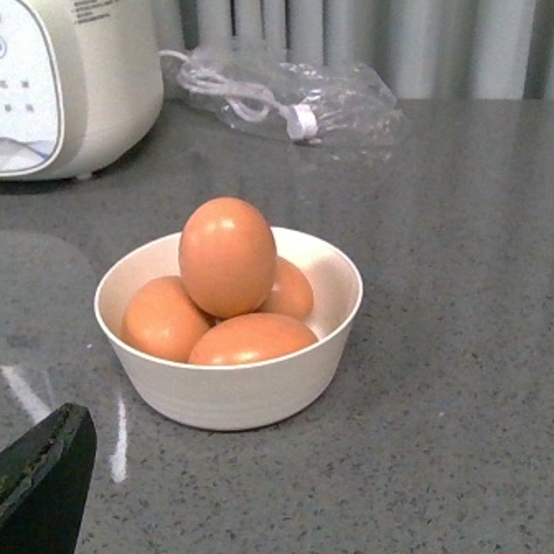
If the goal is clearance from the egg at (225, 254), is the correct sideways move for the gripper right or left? right
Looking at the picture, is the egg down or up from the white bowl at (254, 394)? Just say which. up
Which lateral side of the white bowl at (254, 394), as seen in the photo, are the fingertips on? right
